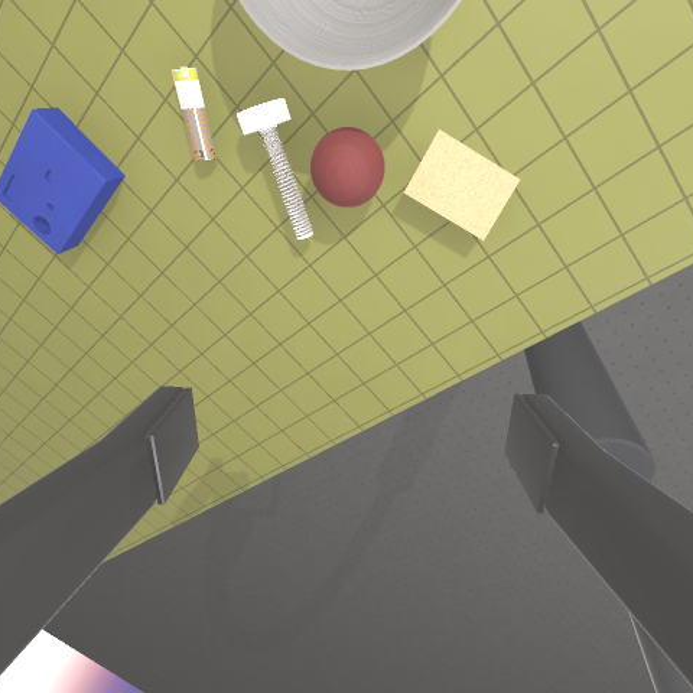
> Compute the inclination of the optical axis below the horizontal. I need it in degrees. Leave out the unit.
56
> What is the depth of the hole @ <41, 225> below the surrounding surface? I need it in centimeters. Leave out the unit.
1.2
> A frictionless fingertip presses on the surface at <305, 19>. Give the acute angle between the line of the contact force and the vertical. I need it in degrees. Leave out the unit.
57
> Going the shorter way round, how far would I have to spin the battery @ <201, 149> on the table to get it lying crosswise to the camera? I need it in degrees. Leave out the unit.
85
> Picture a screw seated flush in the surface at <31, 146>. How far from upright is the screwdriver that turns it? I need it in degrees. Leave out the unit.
0
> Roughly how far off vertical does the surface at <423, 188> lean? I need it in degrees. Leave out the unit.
64
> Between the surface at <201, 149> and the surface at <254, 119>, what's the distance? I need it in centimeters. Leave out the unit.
6.6
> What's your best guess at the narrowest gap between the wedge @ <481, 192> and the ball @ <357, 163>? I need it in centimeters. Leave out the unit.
1.9
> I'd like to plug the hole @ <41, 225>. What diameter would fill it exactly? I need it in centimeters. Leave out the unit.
1.8
